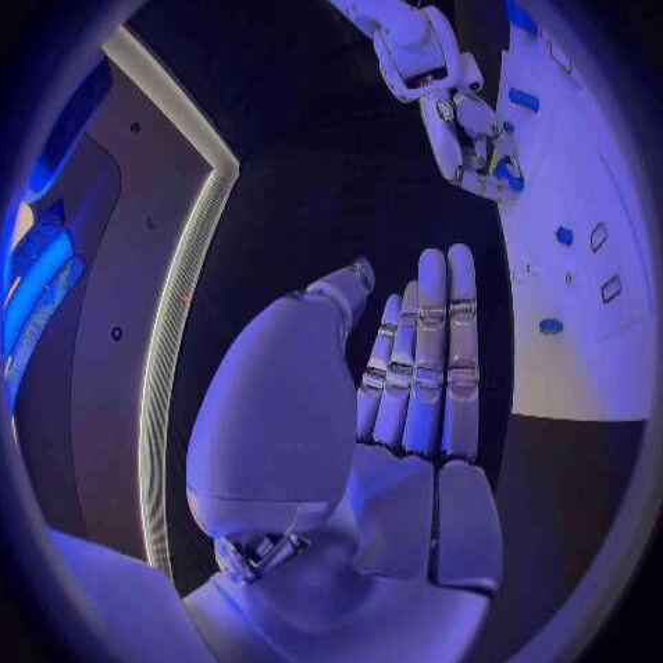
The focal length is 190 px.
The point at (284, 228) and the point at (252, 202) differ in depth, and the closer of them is the point at (284, 228).
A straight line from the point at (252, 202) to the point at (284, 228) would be 43.1 centimeters long.
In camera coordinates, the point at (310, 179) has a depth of 86.8 centimeters.
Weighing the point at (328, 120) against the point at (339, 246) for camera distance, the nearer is the point at (339, 246).
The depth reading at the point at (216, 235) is 115.3 centimeters.
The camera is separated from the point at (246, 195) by 110.8 centimeters.
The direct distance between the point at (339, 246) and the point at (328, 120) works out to 85.1 centimeters.
